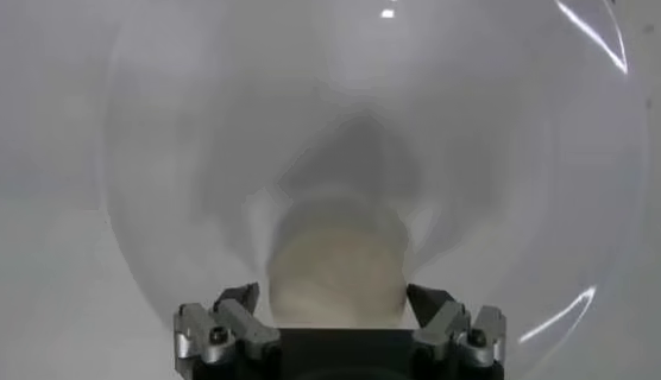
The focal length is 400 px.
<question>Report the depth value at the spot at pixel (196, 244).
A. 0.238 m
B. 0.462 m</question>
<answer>A</answer>
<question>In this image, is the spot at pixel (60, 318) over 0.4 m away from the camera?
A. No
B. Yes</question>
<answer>A</answer>
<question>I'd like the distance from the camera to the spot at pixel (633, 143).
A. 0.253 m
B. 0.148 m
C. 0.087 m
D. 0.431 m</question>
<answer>A</answer>
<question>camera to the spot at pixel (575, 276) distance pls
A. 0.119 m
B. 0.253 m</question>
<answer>B</answer>
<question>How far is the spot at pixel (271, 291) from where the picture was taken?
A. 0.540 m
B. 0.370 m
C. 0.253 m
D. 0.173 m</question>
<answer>C</answer>
